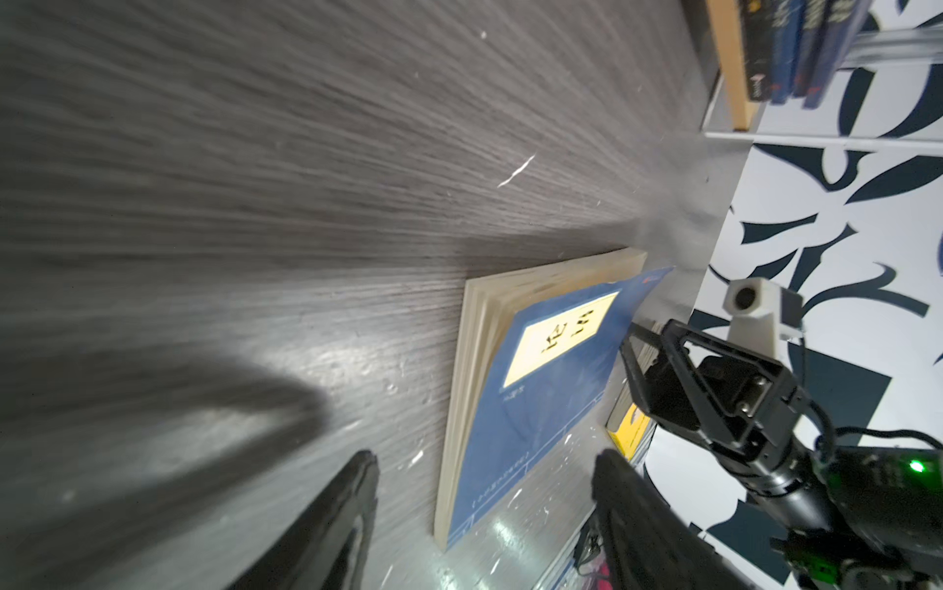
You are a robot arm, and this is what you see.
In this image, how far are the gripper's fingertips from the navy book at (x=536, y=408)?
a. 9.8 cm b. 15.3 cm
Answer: a. 9.8 cm
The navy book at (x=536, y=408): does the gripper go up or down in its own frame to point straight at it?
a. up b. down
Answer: b. down
